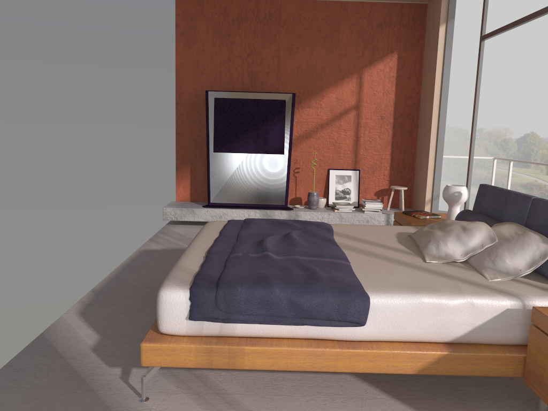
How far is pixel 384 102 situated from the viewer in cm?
677

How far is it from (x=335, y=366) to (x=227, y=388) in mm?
598

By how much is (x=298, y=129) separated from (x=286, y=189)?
0.95m

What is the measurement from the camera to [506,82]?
2099 cm

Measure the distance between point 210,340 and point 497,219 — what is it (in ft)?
7.97

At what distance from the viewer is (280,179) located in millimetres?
6477

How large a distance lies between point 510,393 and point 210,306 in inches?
66.0

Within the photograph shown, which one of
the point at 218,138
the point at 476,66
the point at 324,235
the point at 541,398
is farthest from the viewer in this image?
the point at 476,66

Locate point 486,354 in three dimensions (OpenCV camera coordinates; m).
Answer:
(1.04, 0.73, 2.33)

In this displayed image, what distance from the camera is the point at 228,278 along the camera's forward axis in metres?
2.44

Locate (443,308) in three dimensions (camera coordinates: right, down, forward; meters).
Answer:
(0.84, 0.51, 2.35)

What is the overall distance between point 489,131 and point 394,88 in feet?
55.9

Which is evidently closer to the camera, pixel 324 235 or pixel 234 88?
pixel 324 235

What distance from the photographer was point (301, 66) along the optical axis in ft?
22.0

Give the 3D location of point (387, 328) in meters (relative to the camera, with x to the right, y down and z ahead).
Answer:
(0.57, 0.62, 2.37)

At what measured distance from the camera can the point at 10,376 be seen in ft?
8.40

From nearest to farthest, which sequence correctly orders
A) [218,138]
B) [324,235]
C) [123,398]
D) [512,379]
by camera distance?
[123,398] < [512,379] < [324,235] < [218,138]

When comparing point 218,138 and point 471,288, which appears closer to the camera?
point 471,288

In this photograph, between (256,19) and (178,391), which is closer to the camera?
(178,391)

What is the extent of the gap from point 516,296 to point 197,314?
160 centimetres

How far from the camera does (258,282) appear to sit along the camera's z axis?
2.38 meters

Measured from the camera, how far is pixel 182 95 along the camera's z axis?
22.2ft

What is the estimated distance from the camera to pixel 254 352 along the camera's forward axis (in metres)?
2.33
